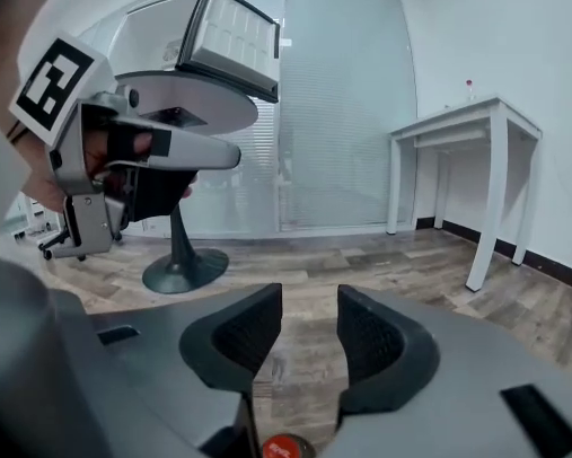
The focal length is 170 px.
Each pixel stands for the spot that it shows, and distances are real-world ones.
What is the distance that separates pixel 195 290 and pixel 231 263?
0.24m

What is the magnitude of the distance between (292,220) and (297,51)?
120.8 cm

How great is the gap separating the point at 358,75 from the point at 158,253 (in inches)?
69.82

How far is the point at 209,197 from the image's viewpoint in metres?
1.12

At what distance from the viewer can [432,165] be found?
3.268 ft

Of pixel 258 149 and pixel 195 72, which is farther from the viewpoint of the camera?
pixel 258 149

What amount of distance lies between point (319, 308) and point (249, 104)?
0.77 meters

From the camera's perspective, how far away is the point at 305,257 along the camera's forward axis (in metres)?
0.90

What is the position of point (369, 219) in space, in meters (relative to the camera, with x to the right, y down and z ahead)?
(0.621, -0.060, 1.168)

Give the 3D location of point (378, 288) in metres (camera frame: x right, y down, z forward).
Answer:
(0.360, 0.249, 0.612)

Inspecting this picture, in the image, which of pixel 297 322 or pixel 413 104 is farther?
pixel 413 104

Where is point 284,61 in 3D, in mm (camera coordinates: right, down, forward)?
(-49, -1111, 814)

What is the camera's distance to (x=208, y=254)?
90.6cm

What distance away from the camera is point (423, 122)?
59.2cm

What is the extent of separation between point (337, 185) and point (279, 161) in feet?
1.42

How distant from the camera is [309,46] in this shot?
0.76 m

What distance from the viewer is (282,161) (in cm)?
105.2

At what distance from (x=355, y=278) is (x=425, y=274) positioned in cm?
33.9

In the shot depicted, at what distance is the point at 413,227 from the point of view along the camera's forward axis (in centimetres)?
116.4

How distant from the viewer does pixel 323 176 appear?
3.532ft

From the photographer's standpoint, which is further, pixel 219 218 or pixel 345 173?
pixel 219 218
